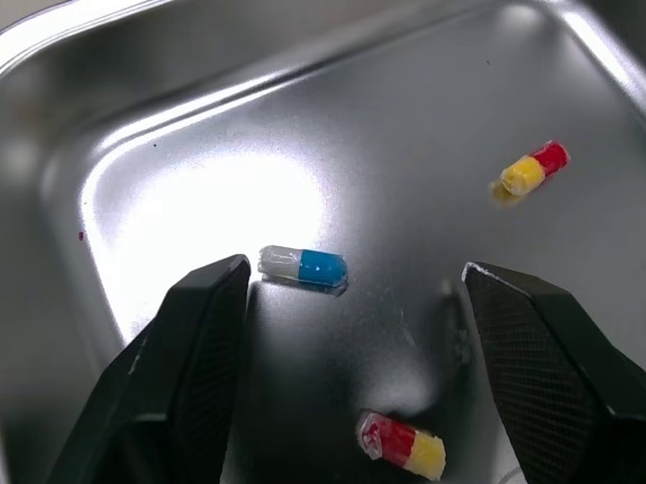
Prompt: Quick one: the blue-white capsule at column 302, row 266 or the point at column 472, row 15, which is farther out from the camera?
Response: The point at column 472, row 15

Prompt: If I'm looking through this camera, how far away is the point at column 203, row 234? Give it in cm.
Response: 11.8 centimeters

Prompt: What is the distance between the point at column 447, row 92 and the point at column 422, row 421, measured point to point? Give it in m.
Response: 0.098 meters

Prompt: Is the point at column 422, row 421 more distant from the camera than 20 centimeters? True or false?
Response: False

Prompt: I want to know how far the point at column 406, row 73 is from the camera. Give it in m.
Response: 0.139 meters

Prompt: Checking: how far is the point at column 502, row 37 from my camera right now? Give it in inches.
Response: 5.8 inches

